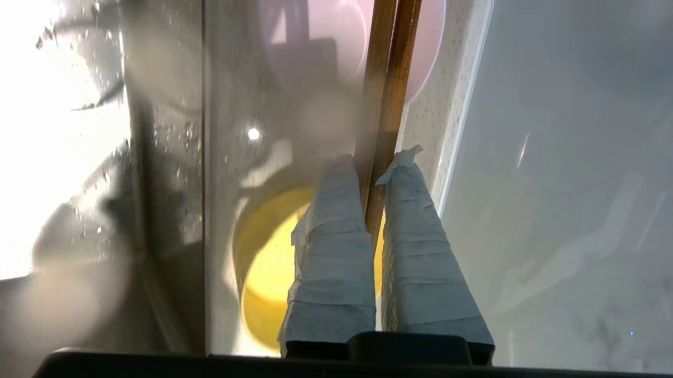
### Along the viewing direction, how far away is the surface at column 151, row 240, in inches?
About 16.1 inches from the camera.

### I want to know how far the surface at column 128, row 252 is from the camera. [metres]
Around 0.404 metres.

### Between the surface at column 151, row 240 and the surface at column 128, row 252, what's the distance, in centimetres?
roughly 2.9 centimetres

